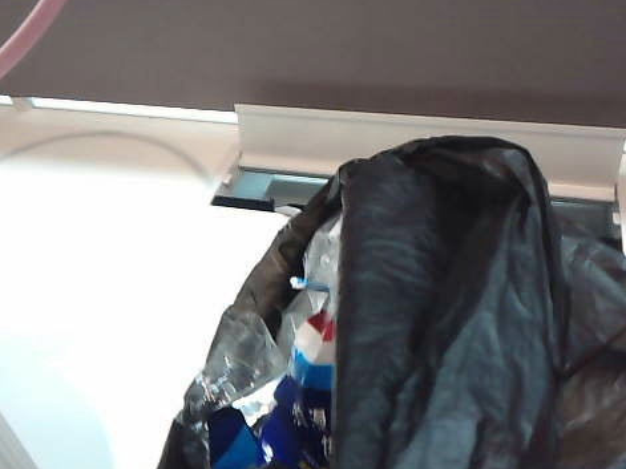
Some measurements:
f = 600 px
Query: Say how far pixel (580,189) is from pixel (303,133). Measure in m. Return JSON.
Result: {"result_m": 0.274}
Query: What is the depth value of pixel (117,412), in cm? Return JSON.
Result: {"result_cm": 43.8}
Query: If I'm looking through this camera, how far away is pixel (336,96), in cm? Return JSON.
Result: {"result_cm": 62.8}
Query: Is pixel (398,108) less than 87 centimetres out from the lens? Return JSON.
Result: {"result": true}
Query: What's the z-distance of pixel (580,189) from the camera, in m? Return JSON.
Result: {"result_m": 0.564}
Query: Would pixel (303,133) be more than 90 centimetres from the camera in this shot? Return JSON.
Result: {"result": false}
